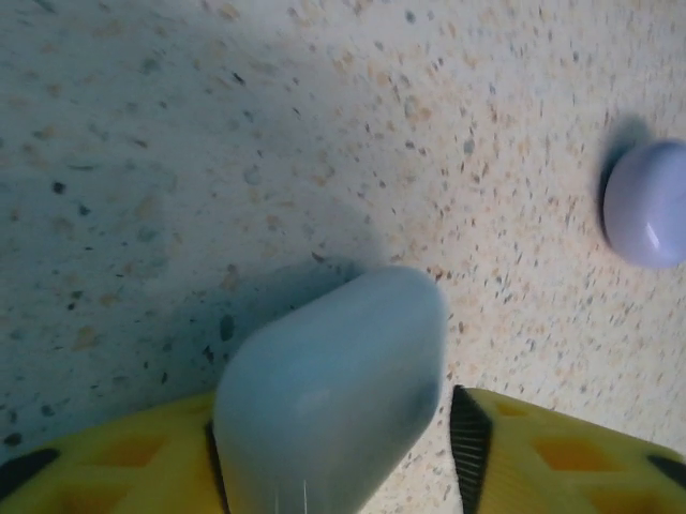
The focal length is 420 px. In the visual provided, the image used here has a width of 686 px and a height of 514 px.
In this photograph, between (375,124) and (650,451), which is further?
(375,124)

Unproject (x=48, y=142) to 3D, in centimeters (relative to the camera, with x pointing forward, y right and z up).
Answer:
(7.3, -5.2, 2.0)

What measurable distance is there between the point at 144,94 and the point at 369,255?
0.062 metres

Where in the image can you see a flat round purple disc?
(647, 202)

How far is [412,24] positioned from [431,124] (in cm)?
2.7

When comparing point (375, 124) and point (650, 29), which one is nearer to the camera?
point (375, 124)

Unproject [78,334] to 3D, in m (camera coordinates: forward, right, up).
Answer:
(0.078, -0.050, -0.015)

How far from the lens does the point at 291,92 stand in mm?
95

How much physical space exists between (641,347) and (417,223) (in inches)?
5.55

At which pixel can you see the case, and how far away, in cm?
(331, 386), 6.4 cm

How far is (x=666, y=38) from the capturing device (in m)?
0.175

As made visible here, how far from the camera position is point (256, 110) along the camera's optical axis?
9.1cm

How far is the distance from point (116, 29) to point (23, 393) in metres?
0.069

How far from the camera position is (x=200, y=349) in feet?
0.292

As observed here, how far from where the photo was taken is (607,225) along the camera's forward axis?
15.6 centimetres

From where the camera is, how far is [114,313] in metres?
0.080

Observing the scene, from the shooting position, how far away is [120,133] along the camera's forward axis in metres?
0.079

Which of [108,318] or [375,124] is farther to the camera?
[375,124]

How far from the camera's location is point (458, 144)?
0.121m
